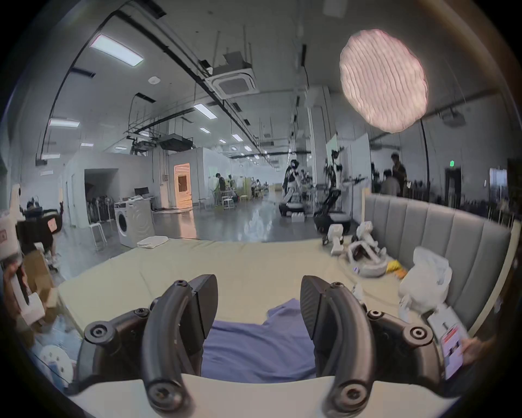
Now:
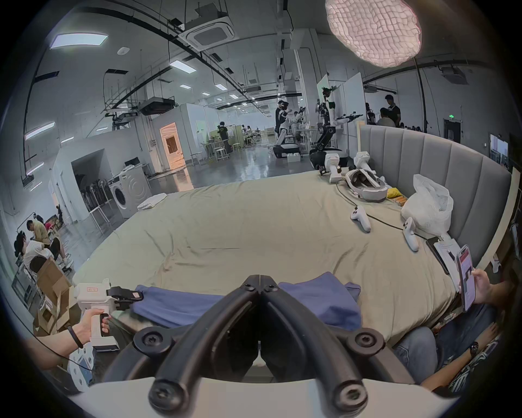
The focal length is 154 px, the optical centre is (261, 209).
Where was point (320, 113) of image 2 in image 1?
[327, 174]
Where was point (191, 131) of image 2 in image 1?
[203, 175]
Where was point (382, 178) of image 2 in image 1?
[383, 250]
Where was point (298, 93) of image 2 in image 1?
[308, 151]
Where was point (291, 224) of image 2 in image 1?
[288, 300]
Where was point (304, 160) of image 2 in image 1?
[308, 220]
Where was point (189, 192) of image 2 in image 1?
[190, 242]
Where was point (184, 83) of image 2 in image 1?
[204, 127]
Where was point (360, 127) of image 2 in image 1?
[366, 197]
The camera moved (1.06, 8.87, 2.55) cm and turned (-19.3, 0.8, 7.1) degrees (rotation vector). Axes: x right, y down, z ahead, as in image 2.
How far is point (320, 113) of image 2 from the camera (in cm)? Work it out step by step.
In image 1: (327, 174)
Lens distortion: too large to triangulate
Estimated depth: about 231.5 cm
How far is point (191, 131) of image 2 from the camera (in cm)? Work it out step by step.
In image 1: (203, 175)
Lens distortion: too large to triangulate
Estimated depth: about 591.7 cm
